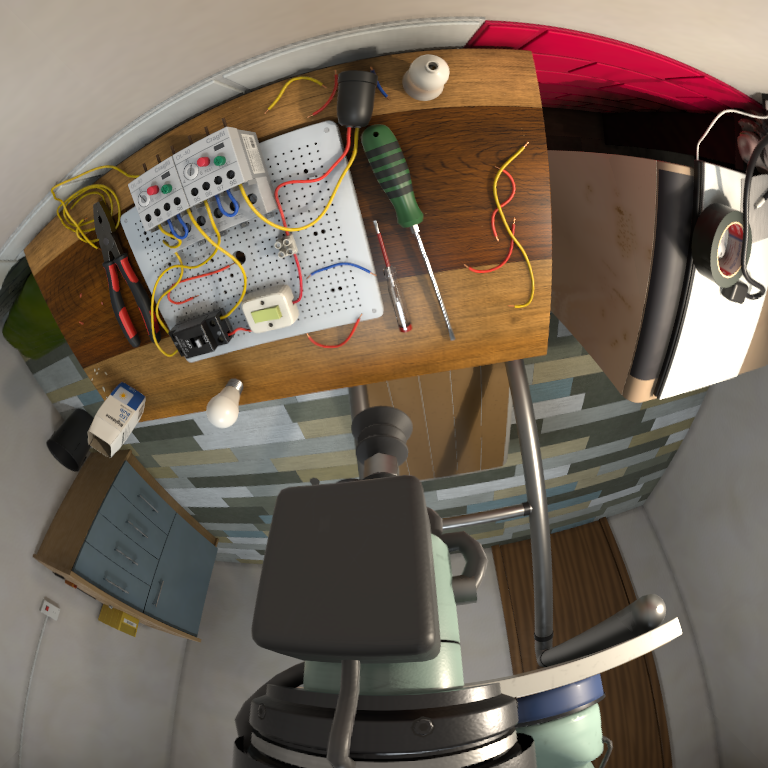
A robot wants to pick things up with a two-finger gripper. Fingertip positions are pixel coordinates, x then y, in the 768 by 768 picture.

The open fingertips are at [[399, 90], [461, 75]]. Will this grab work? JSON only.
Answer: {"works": true}

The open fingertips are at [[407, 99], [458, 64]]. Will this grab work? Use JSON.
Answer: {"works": true}

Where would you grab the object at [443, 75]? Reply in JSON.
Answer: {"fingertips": [[399, 64], [454, 89]]}

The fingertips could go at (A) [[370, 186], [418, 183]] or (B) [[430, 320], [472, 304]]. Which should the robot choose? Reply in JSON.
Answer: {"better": "A", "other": "off_balance"}

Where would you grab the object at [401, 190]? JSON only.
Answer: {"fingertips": [[379, 212], [428, 191]]}

